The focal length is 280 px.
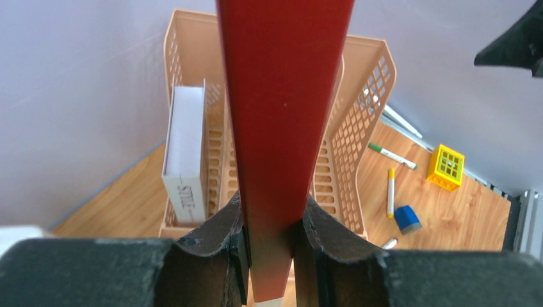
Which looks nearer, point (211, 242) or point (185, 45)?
point (211, 242)

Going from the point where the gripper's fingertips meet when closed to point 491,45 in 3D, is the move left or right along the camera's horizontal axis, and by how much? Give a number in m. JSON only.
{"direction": "right", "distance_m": 0.227}

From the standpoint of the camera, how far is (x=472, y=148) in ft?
2.335

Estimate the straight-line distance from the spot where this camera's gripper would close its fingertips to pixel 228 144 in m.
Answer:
0.460

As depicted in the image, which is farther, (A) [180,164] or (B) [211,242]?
(A) [180,164]

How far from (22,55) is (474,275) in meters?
0.402

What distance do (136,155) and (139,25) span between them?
255 mm

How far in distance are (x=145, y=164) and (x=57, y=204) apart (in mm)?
154

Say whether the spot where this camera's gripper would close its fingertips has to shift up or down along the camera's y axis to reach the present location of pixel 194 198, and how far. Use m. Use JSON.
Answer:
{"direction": "down", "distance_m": 0.039}

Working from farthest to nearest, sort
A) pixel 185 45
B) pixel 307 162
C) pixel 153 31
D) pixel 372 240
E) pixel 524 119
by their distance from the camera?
pixel 524 119
pixel 372 240
pixel 185 45
pixel 153 31
pixel 307 162

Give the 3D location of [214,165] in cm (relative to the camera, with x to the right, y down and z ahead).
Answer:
(-12.7, 1.9, 57.2)

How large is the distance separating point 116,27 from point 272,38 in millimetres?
394

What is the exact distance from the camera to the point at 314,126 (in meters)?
0.063

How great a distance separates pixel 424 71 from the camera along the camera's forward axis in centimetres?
66.2

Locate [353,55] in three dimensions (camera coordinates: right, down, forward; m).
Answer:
(0.128, -0.167, 0.458)

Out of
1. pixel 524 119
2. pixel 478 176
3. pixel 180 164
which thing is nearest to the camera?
pixel 180 164

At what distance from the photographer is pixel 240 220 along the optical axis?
9.2cm

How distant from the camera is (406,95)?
2.391 feet

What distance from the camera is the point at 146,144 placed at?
54.2 cm

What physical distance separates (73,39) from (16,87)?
79 millimetres

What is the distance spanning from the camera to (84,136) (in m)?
0.412

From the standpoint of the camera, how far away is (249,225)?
0.301ft

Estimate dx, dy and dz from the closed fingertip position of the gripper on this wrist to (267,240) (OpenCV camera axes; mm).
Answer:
(-1, 6, -73)

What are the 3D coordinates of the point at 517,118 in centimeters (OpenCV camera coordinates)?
(53.6, -8.4, 60.8)

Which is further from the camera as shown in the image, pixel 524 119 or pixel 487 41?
pixel 524 119

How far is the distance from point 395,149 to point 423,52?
23.4 cm

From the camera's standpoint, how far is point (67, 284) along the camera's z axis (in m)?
0.032
